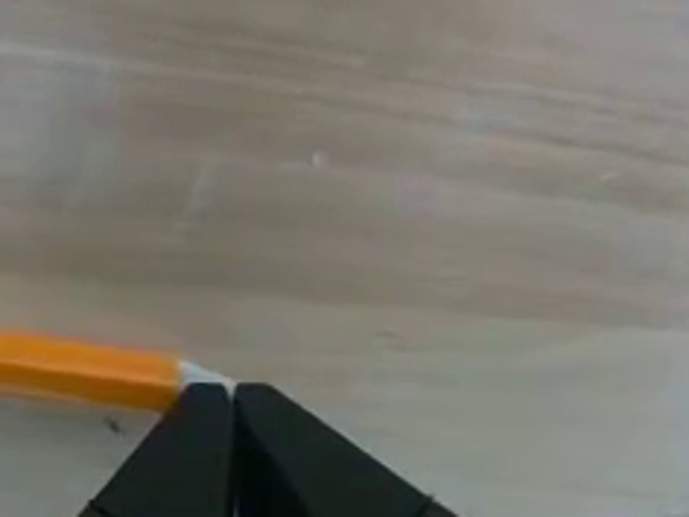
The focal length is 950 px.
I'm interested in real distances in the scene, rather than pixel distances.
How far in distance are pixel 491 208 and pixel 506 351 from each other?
0.058 ft

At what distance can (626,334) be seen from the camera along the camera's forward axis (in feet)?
0.396

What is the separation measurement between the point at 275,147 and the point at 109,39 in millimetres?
22

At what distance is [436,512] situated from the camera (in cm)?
7.7

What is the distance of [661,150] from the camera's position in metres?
0.115

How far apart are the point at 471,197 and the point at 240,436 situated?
0.040 m

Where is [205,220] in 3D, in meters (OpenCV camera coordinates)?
(-0.016, -0.004, 0.108)

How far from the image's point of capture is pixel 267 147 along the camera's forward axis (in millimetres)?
108

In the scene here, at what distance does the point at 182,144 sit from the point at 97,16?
0.017 m

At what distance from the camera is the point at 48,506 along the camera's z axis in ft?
0.374

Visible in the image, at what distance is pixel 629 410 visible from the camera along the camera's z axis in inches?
4.86

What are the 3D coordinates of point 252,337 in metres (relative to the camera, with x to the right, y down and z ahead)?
(-0.011, 0.009, 0.113)

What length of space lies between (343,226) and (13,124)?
0.039 meters

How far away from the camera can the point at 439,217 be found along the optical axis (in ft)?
0.371

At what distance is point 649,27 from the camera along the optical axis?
112 mm

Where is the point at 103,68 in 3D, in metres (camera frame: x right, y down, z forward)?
(-0.026, -0.021, 0.102)

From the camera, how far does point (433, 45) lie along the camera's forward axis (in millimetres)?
108
